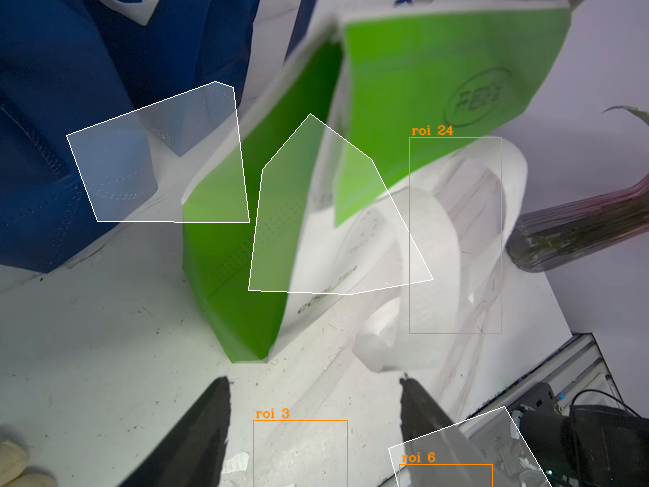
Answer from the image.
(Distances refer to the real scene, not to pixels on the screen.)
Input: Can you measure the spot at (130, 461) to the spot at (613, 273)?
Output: 77.2 centimetres
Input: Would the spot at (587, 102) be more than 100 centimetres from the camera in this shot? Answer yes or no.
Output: no
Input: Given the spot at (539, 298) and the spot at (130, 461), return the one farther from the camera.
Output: the spot at (539, 298)
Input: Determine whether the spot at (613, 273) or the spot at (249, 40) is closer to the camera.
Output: the spot at (249, 40)
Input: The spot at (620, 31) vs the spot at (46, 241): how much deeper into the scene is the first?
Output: 27.4 centimetres
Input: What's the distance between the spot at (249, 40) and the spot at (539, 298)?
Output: 61.0 centimetres
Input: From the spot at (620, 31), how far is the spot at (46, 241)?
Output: 83.4 centimetres
